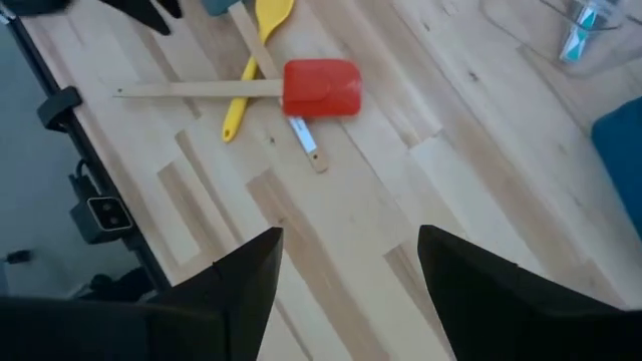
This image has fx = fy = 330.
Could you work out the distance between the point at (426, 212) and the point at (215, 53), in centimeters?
About 31.1 cm.
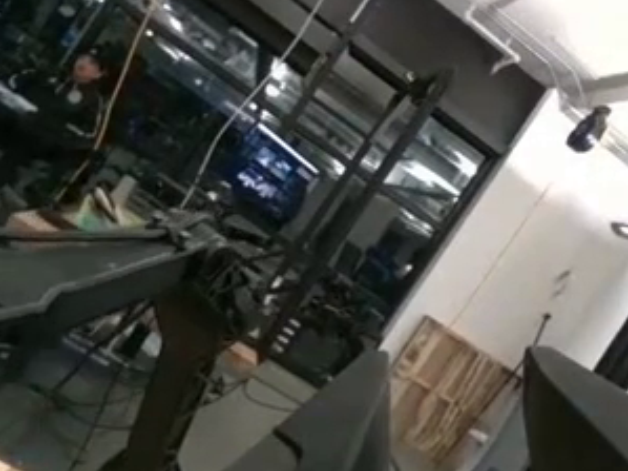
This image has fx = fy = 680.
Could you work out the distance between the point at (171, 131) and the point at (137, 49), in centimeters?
About 57.0 cm.
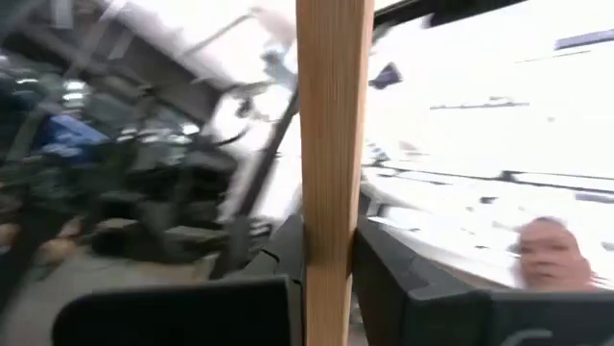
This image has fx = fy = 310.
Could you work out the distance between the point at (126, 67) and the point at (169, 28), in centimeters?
About 85.4 cm.
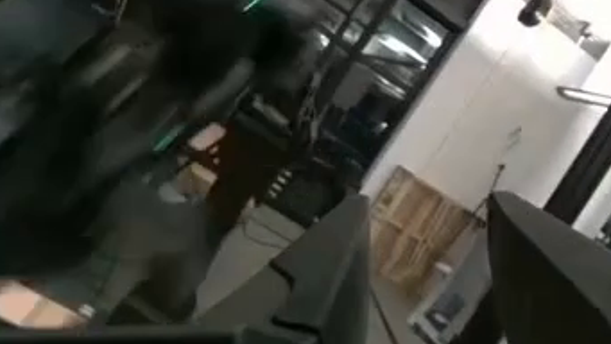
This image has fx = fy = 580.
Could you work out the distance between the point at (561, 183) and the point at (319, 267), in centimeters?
About 74.5 cm.
